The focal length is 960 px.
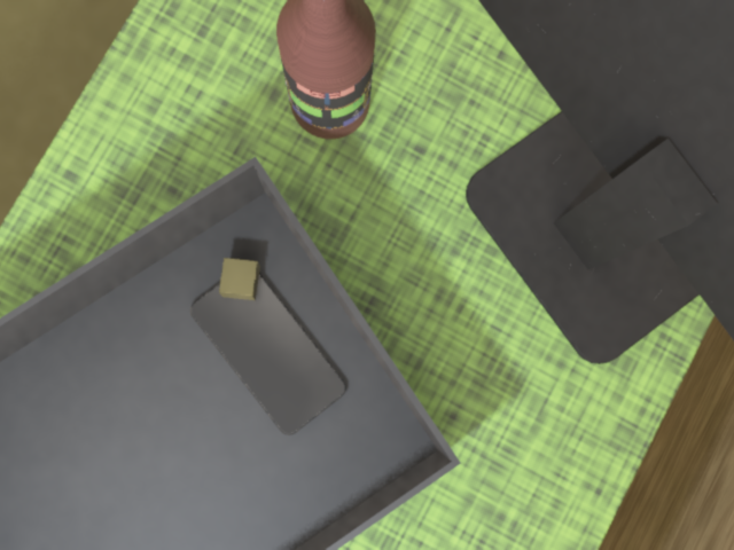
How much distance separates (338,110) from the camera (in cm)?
82.3

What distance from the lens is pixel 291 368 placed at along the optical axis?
884 millimetres

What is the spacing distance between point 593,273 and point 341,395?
263 mm

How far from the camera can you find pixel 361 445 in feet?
2.908

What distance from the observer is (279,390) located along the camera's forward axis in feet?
2.893

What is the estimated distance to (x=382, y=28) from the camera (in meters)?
0.931

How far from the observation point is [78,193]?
0.908 m

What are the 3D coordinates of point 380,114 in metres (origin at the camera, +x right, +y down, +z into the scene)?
(0.013, -0.154, 0.922)

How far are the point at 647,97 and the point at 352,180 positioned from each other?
0.348 m

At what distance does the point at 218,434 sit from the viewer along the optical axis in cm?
88.5

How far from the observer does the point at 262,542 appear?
0.875 meters

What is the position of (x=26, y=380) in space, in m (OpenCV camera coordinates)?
(-0.307, 0.096, 0.886)

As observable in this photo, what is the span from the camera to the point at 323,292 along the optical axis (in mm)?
900

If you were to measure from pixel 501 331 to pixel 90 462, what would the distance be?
1.292 ft

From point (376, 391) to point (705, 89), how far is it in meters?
0.441

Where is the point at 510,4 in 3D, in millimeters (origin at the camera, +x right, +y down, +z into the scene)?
(110, -208, 735)

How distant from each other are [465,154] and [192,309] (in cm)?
29.5

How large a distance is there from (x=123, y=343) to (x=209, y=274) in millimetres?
99
